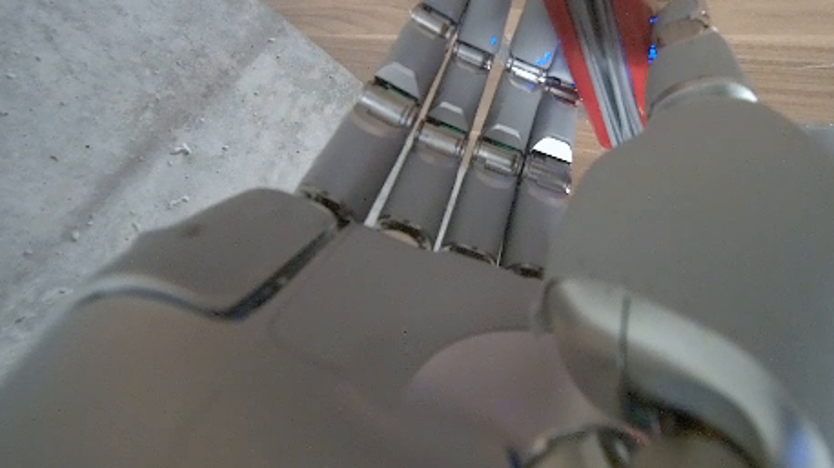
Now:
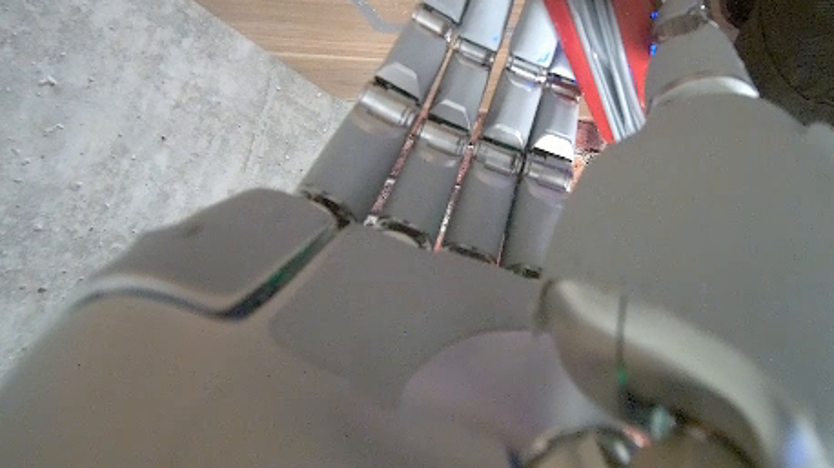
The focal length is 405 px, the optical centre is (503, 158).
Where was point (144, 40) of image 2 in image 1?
[285, 107]
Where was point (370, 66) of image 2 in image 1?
hidden
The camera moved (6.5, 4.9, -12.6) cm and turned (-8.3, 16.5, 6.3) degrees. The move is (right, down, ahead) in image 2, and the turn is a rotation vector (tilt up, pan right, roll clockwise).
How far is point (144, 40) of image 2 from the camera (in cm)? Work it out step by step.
In image 1: (285, 107)
Lens distortion: small, but non-square pixels can throw off triangulation
Estimated depth ≈ 43.3 cm
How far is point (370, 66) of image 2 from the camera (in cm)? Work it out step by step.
In image 1: hidden, so can't triangulate
Estimated depth ≈ 57.2 cm
